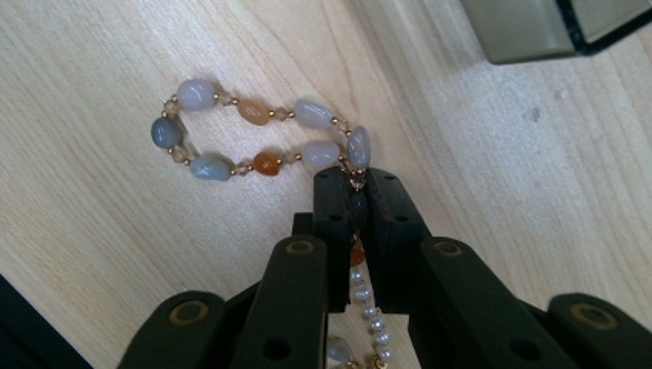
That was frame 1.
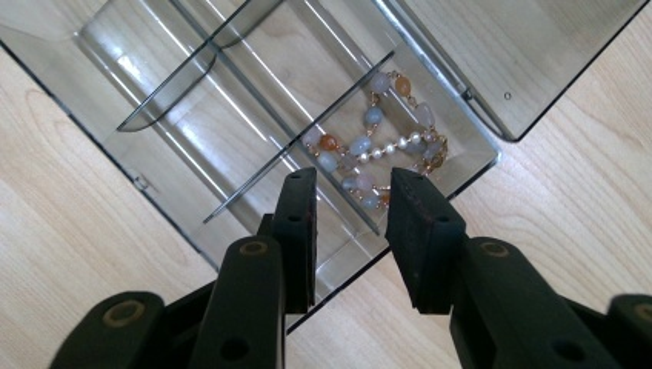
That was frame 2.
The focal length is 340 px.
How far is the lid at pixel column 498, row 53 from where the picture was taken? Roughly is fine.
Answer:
17 cm
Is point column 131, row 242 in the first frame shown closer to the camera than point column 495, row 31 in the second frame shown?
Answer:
yes
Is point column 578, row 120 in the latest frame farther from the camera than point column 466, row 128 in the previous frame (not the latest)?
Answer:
yes
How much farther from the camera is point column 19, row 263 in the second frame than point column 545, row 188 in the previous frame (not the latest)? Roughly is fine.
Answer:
9 cm
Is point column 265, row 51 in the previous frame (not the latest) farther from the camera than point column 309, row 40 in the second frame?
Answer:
no
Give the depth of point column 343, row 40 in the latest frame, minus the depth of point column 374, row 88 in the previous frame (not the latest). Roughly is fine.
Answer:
7 cm
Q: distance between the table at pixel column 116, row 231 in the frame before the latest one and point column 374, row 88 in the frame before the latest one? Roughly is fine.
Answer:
10 cm
